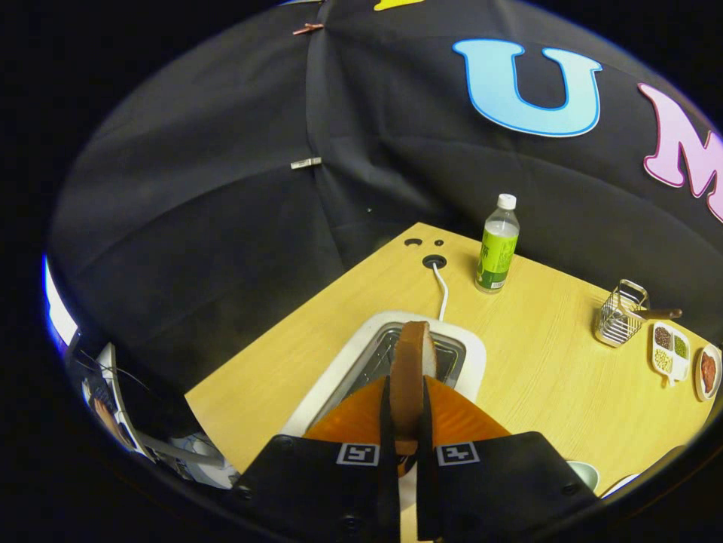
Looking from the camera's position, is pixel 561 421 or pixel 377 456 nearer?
pixel 377 456

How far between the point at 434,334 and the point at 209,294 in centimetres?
70.3

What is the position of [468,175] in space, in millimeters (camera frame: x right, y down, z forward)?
(255, -281, 531)

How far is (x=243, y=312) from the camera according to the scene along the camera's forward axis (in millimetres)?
757

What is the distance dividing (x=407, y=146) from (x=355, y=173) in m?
0.20

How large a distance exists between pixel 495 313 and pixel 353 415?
0.39 m

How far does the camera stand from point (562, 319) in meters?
0.34

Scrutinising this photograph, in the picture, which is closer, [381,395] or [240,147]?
[381,395]

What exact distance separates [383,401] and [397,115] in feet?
2.40

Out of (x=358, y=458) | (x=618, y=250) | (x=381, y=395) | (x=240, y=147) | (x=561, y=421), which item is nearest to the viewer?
(x=358, y=458)

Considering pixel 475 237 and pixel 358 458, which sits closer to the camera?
pixel 358 458

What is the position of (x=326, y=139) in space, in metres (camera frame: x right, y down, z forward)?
(-0.141, -0.507, 0.719)

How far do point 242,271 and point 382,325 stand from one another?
25.58 inches

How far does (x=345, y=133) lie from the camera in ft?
2.26

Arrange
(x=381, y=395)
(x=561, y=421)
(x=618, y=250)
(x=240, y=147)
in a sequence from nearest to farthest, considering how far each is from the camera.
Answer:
(x=381, y=395) < (x=561, y=421) < (x=618, y=250) < (x=240, y=147)

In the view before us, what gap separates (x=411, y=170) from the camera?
2.119 feet

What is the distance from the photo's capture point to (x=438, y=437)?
7.0cm

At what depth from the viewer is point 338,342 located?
1.316 feet

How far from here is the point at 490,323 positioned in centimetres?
38.1

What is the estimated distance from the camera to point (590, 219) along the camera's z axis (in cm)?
35.5

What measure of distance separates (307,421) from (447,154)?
65.9cm

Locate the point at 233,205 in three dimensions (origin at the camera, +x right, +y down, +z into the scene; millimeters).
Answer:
(-383, -219, 634)

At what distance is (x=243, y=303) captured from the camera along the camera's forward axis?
29.54 inches
